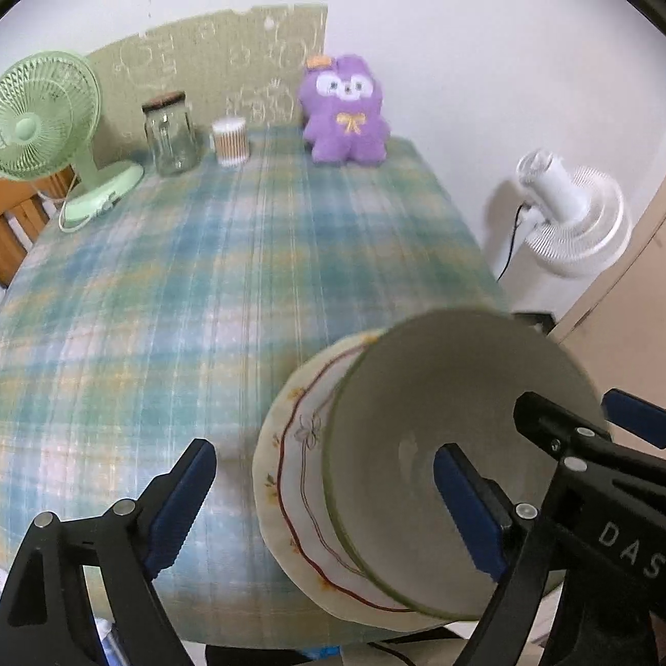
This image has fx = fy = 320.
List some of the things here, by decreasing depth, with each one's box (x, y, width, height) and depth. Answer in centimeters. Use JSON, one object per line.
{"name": "glass jar", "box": [141, 91, 59, 85], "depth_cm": 35.8}
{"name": "purple plush toy", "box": [298, 55, 92, 109], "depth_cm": 35.3}
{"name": "floral plate", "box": [253, 331, 190, 301], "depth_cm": 15.4}

